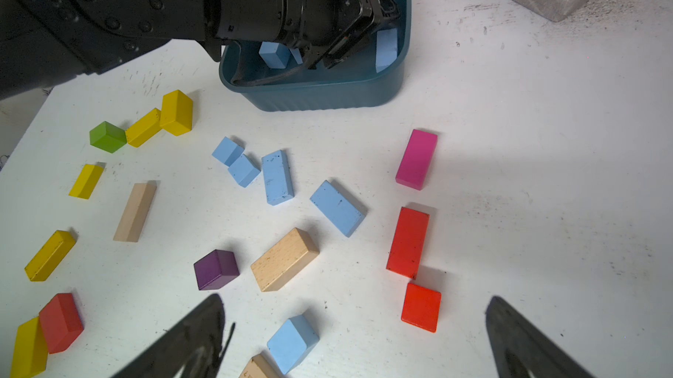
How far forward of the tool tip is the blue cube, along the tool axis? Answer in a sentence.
The approach depth from the fingertips to the blue cube is about 7.2 cm.

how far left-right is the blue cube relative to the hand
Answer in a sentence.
The arm's lateral step to align the jaws with the blue cube is 5.8 cm to the left.

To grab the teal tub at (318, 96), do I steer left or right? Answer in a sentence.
To reach the teal tub, the hand has to go left.

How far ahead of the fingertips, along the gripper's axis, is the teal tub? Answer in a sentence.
To be level with the teal tub, the gripper must still advance 24.9 cm.

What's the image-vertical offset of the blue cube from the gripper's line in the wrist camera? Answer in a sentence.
Measured in the wrist cam image, the blue cube's vertical distance from the end effector's aim line is 14.4 cm down.

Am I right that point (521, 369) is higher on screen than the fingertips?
No.

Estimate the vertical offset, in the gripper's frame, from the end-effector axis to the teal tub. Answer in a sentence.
The TCP, moving up or down in the tool frame to center on the teal tub, needs to go 2.5 cm up.

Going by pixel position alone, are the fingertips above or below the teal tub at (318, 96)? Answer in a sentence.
The fingertips appear below the teal tub at (318, 96) in the 2D image.

